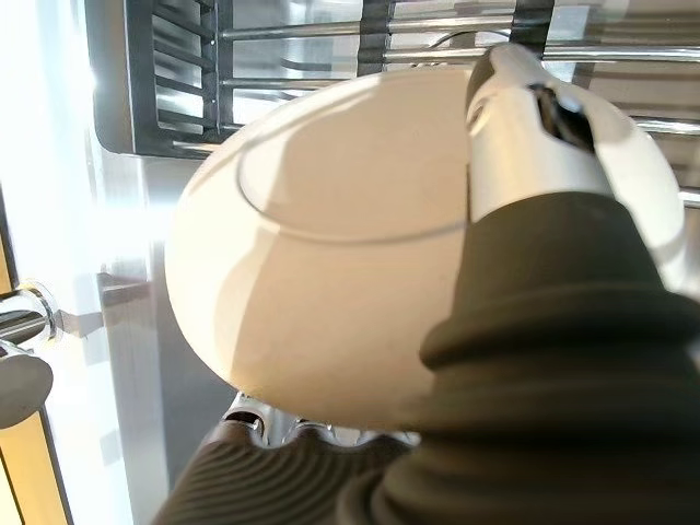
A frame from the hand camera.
The distance from the camera to pixel [436, 46] comes out to 18.7 centimeters.
Between pixel [396, 323] and pixel [189, 416], the one more in the foreground is pixel [396, 323].
The z-distance from the camera to pixel [253, 81] is 22.1 centimeters.
Pixel [374, 334] sits 7.5 centimeters from the camera.
